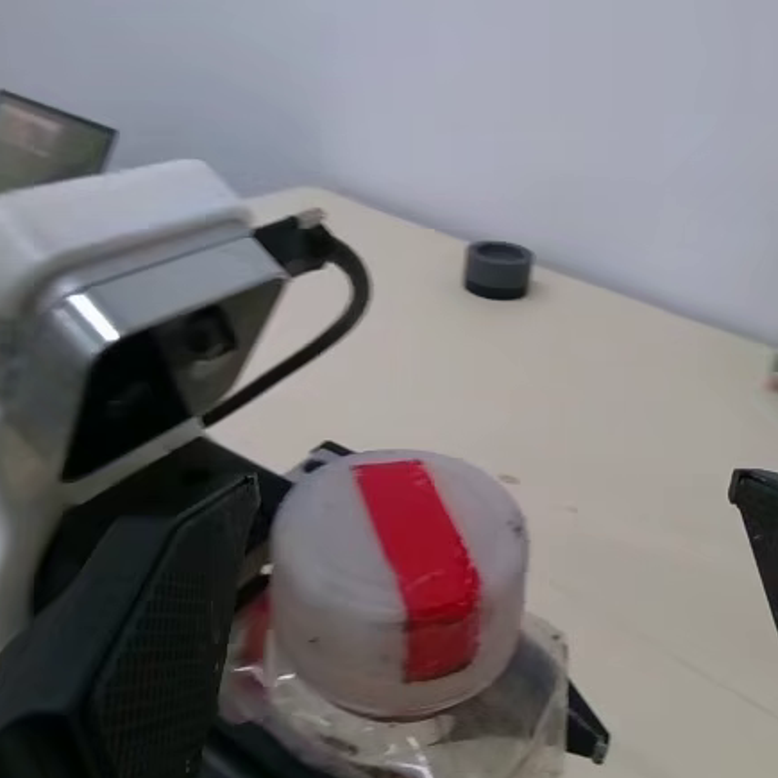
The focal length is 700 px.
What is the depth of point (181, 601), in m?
0.07
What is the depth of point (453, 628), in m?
0.10
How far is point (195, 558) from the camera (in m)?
0.08
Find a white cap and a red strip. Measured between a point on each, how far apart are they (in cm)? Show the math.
White cap: pixel (401, 546), depth ≈ 9.8 cm
Red strip: pixel (440, 589), depth ≈ 9.4 cm
Gap across the image ≈ 0.7 cm
Depth gap = 9.8 − 9.4 = 0.4 cm
Distance = √(gap across the image² + depth gap²) = √(0.7² + 0.4²) = 0.8 cm
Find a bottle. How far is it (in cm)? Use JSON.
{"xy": [396, 662], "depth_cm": 9.5}
